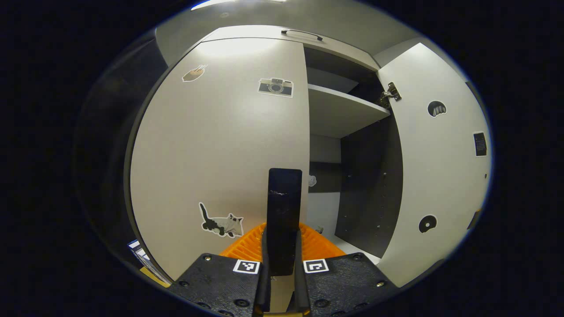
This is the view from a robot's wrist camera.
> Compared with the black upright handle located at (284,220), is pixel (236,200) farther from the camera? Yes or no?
yes
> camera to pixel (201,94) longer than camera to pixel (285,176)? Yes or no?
yes
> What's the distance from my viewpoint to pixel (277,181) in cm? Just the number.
12.4
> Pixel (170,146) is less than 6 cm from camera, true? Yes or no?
no
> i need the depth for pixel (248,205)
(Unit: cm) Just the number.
14.3
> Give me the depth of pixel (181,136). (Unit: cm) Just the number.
13.9
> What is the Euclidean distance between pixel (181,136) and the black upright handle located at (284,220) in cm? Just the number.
15.8
